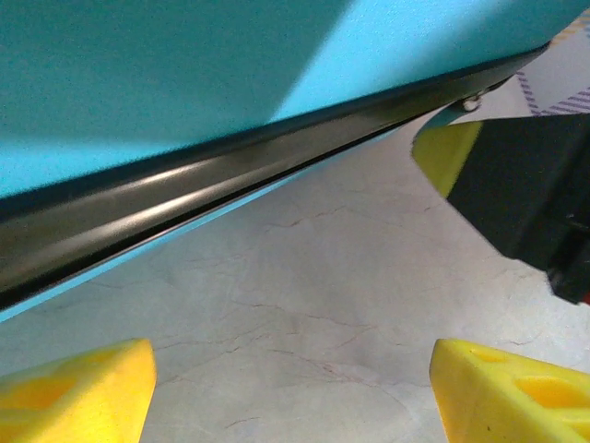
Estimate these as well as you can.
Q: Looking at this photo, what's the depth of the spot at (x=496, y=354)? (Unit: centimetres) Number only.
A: 7.9
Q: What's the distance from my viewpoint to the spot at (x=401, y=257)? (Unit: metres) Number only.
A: 0.280
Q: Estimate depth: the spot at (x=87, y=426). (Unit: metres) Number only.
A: 0.064
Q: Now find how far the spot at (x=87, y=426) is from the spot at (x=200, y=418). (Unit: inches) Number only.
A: 4.8
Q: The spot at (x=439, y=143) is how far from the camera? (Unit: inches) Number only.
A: 6.4
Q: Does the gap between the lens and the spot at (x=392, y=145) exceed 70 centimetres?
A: no
